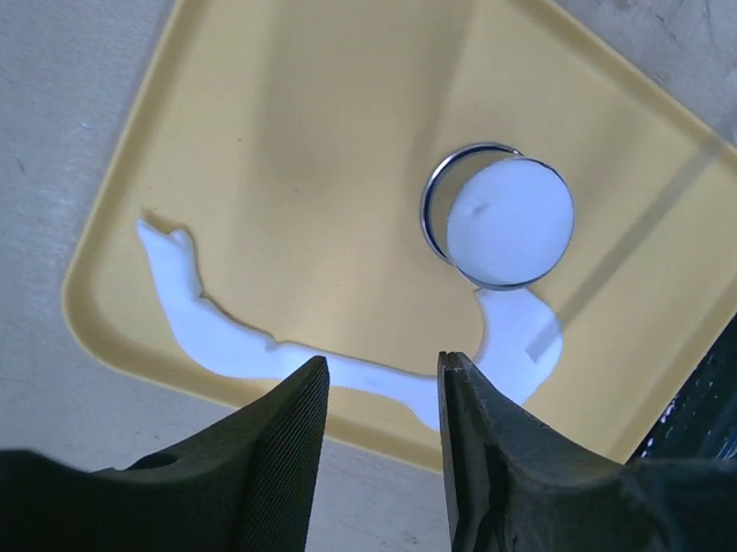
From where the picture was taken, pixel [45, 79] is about 0.193 metres away.
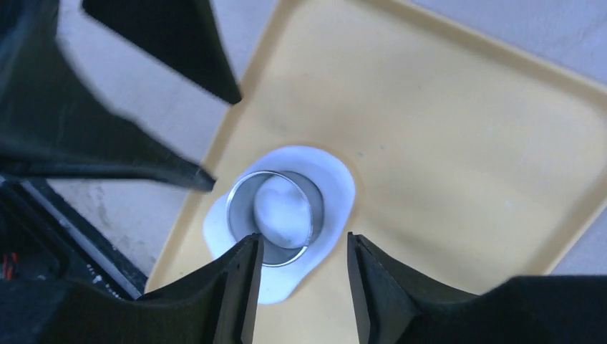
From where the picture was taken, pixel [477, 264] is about 0.184 metres away.
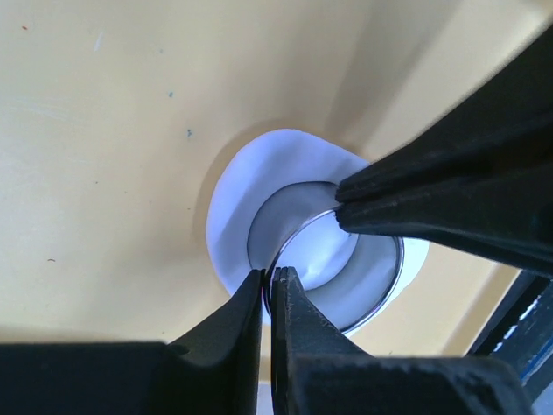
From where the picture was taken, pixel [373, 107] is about 0.159 metres away.
